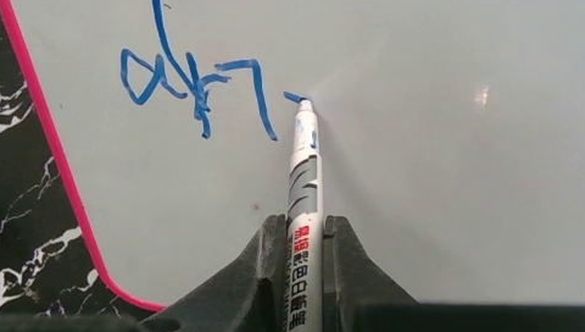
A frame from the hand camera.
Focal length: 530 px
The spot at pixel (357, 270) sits 10 cm from the camera.
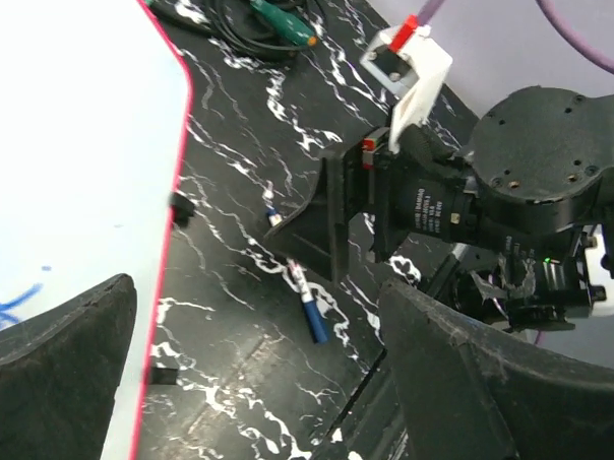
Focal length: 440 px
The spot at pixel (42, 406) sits 8 cm from the camera.
